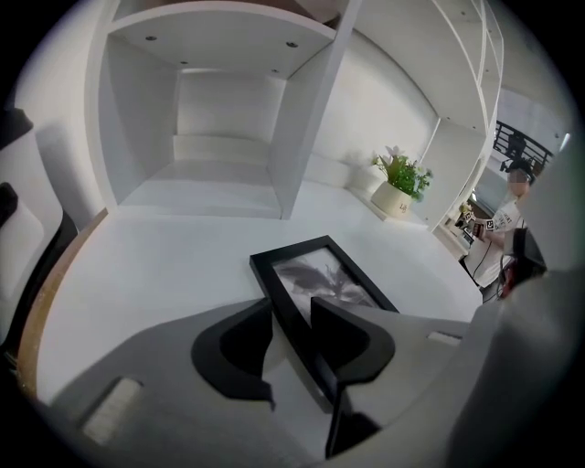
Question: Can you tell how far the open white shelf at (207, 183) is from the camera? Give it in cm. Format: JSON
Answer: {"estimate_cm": 22.5}

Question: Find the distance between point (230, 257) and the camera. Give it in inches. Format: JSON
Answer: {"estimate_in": 5.6}

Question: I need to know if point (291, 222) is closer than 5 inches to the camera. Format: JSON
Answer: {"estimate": false}

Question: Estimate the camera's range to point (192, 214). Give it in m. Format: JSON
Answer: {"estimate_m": 0.171}

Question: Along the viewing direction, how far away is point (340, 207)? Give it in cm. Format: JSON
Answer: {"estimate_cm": 32.9}

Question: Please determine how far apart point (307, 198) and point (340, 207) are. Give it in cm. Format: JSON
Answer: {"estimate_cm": 8.7}

